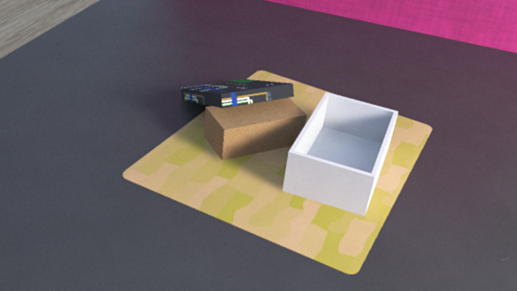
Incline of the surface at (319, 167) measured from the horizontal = 90°
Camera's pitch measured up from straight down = 57°
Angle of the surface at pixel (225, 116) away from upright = 90°
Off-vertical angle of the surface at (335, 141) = 90°
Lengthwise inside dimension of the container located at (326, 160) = 4.5 inches
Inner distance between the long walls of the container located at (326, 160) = 2.6 inches
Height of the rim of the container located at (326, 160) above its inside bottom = 1.5 inches
